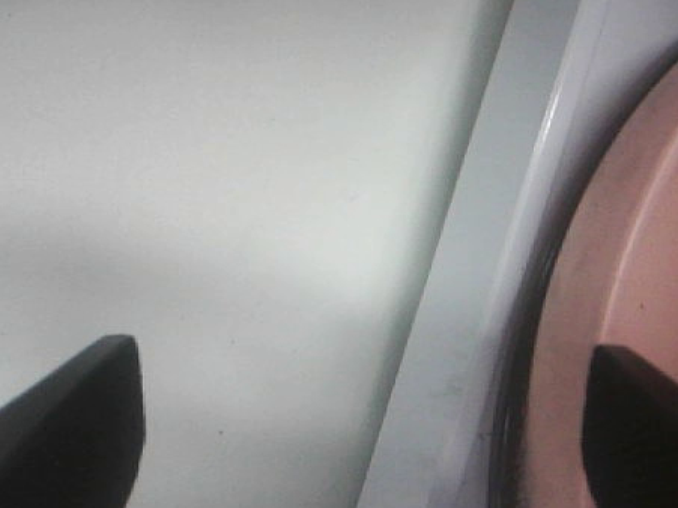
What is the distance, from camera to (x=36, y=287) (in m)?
0.184

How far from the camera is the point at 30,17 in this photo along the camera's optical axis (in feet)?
0.568

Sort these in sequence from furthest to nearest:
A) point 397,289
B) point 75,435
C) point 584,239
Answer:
point 397,289 → point 584,239 → point 75,435

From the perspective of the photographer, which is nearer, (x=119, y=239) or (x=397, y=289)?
(x=119, y=239)

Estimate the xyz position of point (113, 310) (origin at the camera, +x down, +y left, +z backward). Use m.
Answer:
(0.014, 0.056, -0.191)

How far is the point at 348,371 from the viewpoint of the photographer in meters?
0.219

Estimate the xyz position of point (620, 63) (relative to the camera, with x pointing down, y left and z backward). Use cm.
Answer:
(-4.7, -7.0, -18.3)

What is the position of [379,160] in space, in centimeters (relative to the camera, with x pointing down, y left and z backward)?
(-2.7, -1.2, -21.4)

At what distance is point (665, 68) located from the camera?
0.618ft

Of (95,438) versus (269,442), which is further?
(269,442)

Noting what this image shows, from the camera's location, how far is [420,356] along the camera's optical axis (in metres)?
0.195

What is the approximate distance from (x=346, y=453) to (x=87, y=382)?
134mm

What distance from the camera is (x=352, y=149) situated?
0.210 m

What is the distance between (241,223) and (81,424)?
10.7 centimetres

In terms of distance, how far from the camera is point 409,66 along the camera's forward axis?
21.3 cm

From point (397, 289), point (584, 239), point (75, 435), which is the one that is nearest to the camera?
point (75, 435)

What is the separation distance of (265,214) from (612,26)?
10.1cm

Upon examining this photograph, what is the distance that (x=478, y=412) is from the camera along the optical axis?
180 mm

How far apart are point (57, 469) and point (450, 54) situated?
16.4 centimetres

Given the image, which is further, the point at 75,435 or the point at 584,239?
the point at 584,239

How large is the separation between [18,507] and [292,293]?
130 millimetres

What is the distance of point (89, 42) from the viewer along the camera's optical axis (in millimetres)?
179

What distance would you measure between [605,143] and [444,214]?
0.180 ft
